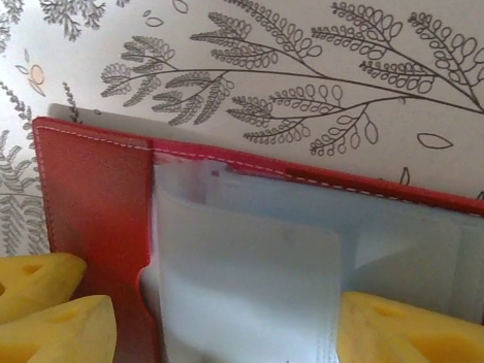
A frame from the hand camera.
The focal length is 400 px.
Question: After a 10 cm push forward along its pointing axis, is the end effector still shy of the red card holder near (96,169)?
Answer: No.

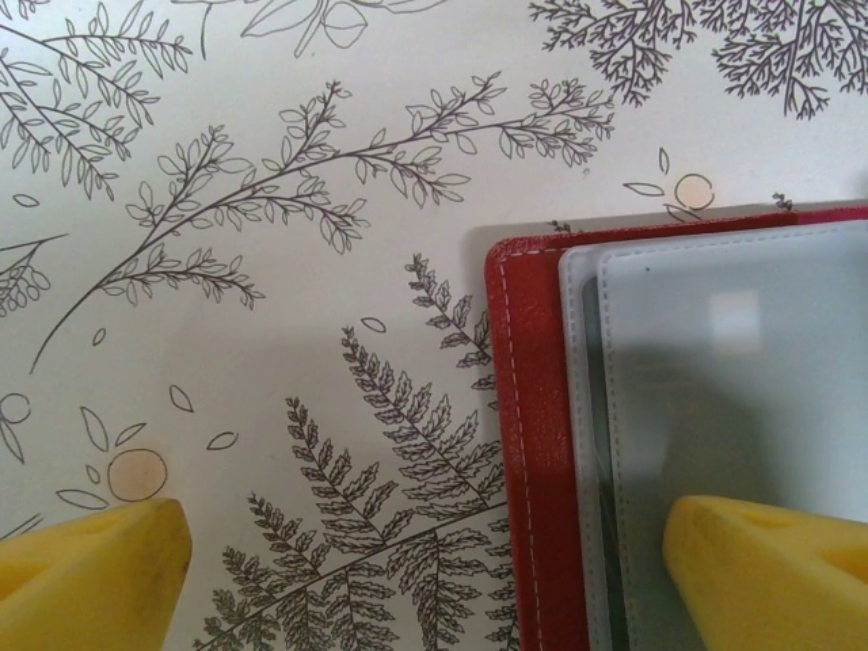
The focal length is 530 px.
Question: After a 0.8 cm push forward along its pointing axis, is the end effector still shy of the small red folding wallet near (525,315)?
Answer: Yes.

